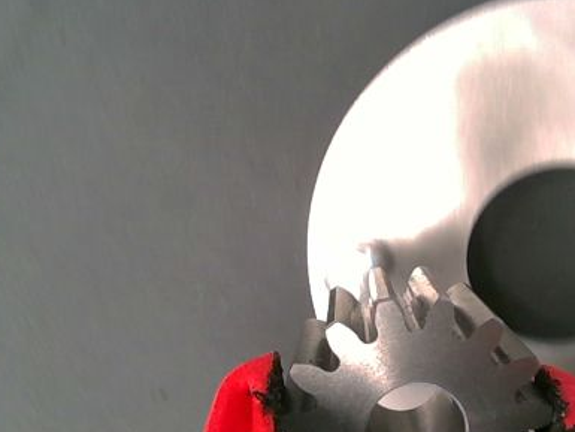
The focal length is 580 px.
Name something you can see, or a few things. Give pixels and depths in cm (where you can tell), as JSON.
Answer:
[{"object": "carrier pins", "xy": [377, 266]}, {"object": "planetary gears", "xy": [418, 431], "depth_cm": 8.9}]

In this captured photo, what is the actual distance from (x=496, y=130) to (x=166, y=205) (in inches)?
3.72

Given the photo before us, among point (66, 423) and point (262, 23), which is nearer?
point (262, 23)

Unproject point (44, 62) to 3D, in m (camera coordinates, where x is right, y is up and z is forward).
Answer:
(-0.069, 0.044, 0.176)

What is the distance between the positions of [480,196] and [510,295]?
30mm

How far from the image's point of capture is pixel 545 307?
0.498 feet

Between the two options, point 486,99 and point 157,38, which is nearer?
point 486,99

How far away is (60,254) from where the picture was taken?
0.181 metres

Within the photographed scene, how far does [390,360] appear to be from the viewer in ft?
0.270

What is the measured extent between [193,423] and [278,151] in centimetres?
8.6

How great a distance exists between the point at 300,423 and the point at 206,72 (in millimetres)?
111

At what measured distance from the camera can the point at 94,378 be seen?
183 millimetres

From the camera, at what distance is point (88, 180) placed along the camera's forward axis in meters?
0.177

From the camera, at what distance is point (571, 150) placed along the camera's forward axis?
0.141m

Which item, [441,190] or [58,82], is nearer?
[441,190]

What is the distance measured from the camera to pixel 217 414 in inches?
3.08

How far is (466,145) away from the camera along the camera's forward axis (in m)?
0.146

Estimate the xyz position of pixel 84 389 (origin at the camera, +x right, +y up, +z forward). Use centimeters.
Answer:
(-6.2, -5.4, 18.4)
